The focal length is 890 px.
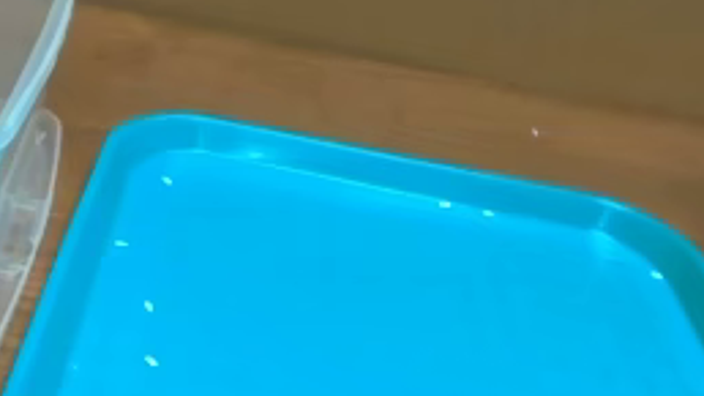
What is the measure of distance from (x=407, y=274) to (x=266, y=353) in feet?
0.31

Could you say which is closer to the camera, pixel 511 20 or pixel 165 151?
pixel 165 151

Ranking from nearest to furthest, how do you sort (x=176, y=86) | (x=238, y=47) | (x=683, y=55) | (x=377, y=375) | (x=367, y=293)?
(x=377, y=375)
(x=367, y=293)
(x=176, y=86)
(x=238, y=47)
(x=683, y=55)

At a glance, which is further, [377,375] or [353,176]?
[353,176]

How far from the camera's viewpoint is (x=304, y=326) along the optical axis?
0.37 meters

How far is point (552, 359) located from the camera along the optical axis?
40.0cm

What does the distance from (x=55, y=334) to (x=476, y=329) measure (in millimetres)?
181

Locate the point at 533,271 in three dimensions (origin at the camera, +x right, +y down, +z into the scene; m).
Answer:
(0.085, 0.035, 0.452)

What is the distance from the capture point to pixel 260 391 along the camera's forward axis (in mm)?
333

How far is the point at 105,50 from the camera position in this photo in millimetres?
530

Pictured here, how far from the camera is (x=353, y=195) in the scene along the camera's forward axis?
461mm

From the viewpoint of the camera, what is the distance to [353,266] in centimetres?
41.1

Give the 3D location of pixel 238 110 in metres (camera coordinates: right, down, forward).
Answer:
(-0.067, -0.051, 0.513)

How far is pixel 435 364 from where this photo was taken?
37.4 cm

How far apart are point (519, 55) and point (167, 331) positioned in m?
0.38

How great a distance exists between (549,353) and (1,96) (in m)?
0.27

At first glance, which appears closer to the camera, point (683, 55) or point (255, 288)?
point (255, 288)

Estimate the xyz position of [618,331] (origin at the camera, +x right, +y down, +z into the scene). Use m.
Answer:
(0.116, 0.059, 0.429)

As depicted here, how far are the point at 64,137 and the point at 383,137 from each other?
18.8 cm

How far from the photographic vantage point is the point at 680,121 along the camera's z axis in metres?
0.66

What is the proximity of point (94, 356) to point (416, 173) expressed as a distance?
215 millimetres

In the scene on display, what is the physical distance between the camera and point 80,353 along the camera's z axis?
0.32 meters

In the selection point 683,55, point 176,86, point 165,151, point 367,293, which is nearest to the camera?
point 367,293
